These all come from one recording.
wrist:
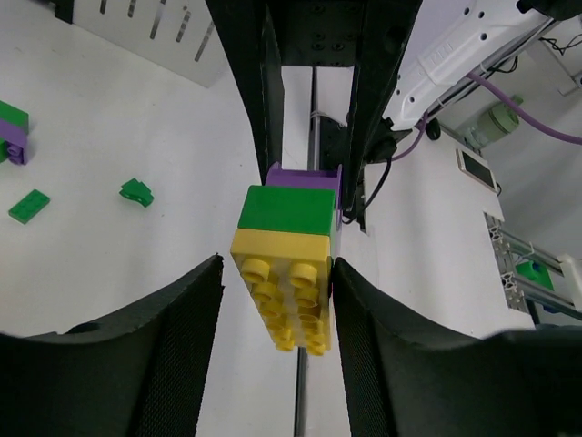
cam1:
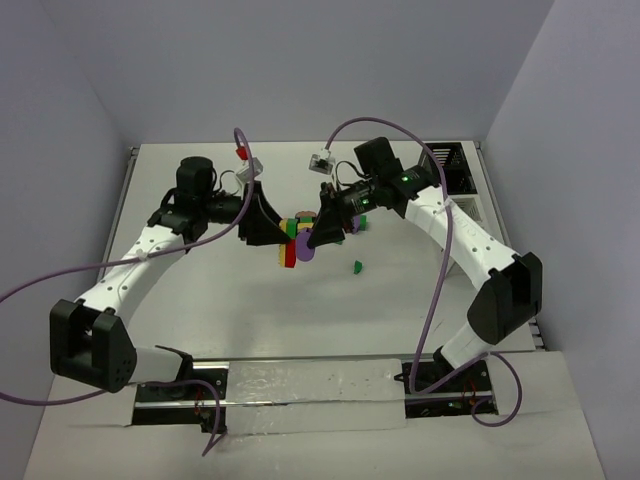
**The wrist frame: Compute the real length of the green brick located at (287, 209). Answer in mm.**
31 mm

